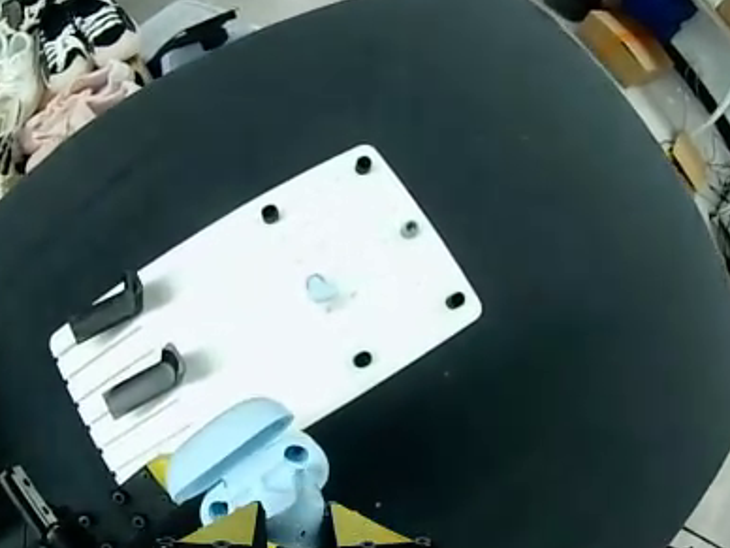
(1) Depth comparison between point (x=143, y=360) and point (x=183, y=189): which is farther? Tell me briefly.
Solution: Point (x=183, y=189) is deeper.
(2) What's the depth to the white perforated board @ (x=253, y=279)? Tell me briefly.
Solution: Estimated at 26.8 centimeters.
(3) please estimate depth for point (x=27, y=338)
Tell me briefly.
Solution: 23.7 centimeters or so.
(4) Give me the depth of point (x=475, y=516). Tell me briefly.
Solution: About 25.7 centimeters from the camera.
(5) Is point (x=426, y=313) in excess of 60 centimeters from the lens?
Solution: no
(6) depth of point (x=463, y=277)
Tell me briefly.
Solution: It's roughly 29.2 centimeters from the lens.
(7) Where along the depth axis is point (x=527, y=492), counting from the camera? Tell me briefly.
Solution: 26.8 centimeters, roughly.
